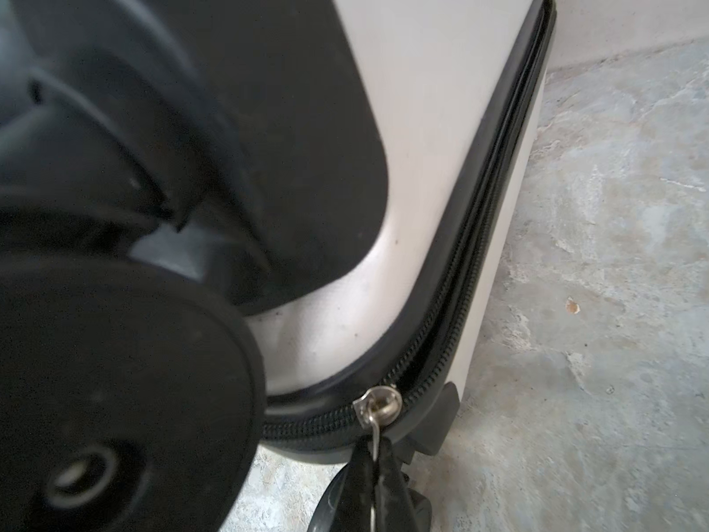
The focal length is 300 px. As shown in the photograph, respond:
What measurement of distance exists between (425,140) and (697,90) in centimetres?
35.5

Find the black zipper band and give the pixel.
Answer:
(476, 239)

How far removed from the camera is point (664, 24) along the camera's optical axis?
1.085 feet

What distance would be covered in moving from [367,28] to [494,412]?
199 millimetres

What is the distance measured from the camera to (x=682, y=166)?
0.23 meters

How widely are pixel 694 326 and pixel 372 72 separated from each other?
23.4 cm

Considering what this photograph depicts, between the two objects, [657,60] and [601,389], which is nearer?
[601,389]

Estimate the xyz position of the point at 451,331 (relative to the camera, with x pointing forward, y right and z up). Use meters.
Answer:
(0.098, 0.033, -0.021)

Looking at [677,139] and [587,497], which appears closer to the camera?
[587,497]

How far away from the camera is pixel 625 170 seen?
0.812 ft

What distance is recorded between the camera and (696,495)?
0.13m

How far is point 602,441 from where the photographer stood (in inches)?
6.09

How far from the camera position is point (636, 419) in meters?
0.15

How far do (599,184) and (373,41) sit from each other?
0.28 meters

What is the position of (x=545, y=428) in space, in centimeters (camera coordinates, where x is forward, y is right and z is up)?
(16.8, 11.4, -9.0)

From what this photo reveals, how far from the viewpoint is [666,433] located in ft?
0.48

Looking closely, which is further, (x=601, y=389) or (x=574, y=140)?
(x=574, y=140)

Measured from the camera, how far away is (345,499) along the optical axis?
2.51 inches
